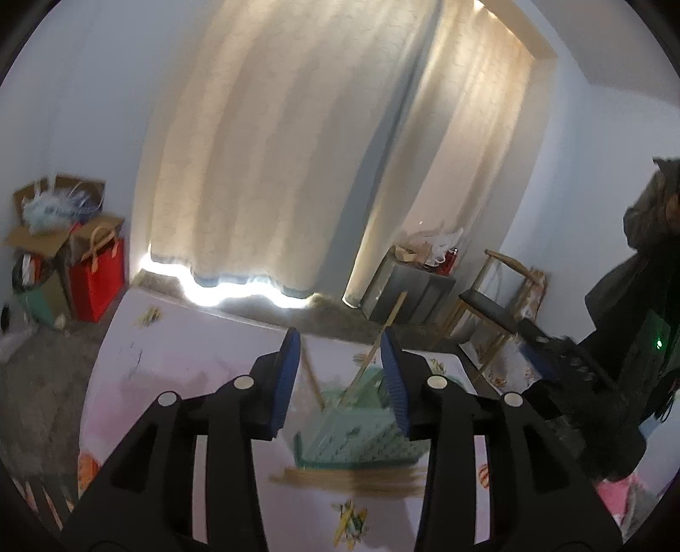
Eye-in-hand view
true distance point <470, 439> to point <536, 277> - 2201 mm.
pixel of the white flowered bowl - Not in frame.
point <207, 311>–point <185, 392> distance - 209 mm.
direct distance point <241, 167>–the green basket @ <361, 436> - 1231 mm.
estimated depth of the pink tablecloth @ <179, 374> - 314 mm.
